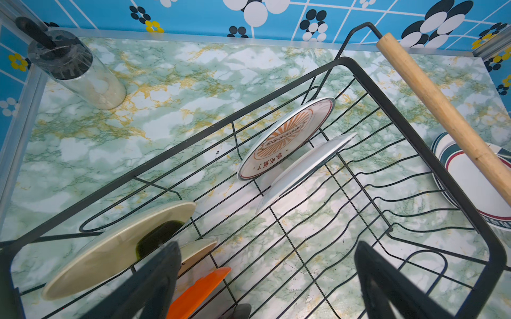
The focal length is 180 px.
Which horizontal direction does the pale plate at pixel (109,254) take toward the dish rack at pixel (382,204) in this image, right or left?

right

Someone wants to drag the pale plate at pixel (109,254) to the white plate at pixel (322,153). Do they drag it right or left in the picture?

right

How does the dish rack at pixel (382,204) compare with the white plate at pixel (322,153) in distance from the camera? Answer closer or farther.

farther

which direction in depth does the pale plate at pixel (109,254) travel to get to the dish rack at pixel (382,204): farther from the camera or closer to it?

farther

